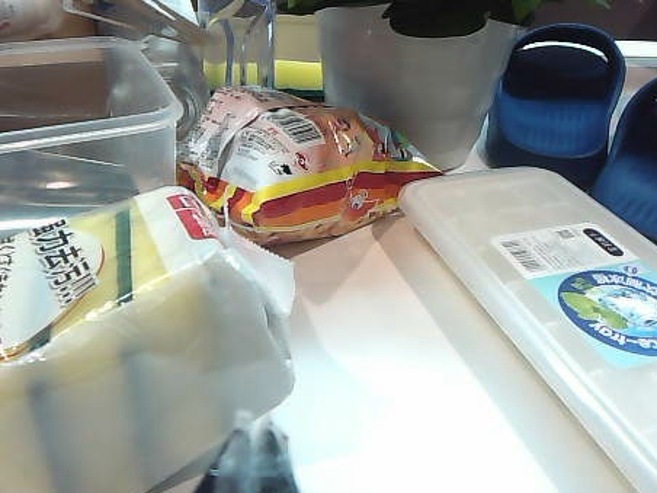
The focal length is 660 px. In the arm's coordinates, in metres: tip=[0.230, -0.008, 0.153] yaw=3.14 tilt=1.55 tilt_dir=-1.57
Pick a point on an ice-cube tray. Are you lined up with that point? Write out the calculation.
Ice-cube tray: at (595, 317)
Spot straight below the gripper: below the image
Error right in the image ≈ 0.139 m
Error up in the image ≈ 0.167 m
Image right, in the arm's axes = (cos(yaw), sin(yaw)) = (cos(3.14), sin(3.14)) = (-1.000, 0.002)
Image up, in the arm's axes = (-sin(yaw), cos(yaw)) = (-0.002, -1.000)
Move = error right × image right + error up × image up = 0.139 × (-1.000, 0.002) + 0.167 × (-0.002, -1.000) = (-0.139, -0.167) m
Goal = tip + move = (0.230, -0.008) + (-0.139, -0.167) = (0.091, -0.175) m
Length of the move = √((-0.139)² + (-0.167)²) = 0.217 m
Lined up (within 0.02 m)? 0.217 ≥ 0.02, so no
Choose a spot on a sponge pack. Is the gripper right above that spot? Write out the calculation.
Sponge pack: at (83, 345)
Spot straight below the gripper: below the image
Error right in the image ≈ -0.063 m
Error up in the image ≈ 0.088 m
Image right, in the arm's axes = (cos(yaw), sin(yaw)) = (cos(3.14), sin(3.14)) = (-1.000, 0.002)
Image up, in the arm's axes = (-sin(yaw), cos(yaw)) = (-0.002, -1.000)
Move = error right × image right + error up × image up = -0.063 × (-1.000, 0.002) + 0.088 × (-0.002, -1.000) = (0.063, -0.088) m
Goal = tip + move = (0.230, -0.008) + (0.063, -0.088) = (0.293, -0.096) m
Length of the move = √(0.063² + (-0.088)²) = 0.108 m
Lined up (within 0.02 m)? 0.108 ≥ 0.02, so no
